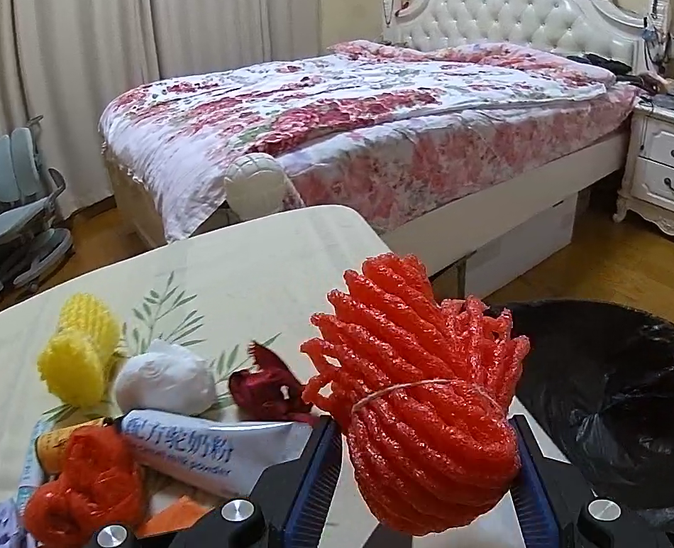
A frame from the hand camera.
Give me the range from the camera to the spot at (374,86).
That's 43.1 inches.

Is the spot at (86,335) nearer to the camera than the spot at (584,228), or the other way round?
It's the spot at (86,335).

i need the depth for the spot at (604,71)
Approximately 53.8 inches.

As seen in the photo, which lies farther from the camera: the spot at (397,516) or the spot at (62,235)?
The spot at (62,235).

